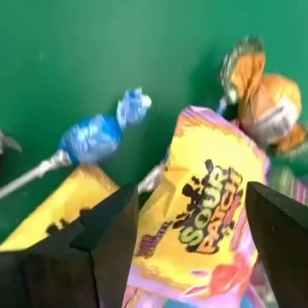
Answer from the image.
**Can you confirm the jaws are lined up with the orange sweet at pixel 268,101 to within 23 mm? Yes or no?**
no

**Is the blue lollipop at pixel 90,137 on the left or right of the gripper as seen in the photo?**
Left for the blue lollipop at pixel 90,137.

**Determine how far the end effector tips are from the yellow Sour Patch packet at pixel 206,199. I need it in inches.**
It's 0.3 in.

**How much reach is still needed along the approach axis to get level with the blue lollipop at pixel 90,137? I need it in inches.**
I'd say 0.4 in.

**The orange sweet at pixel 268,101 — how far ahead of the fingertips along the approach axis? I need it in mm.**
Roughly 36 mm.

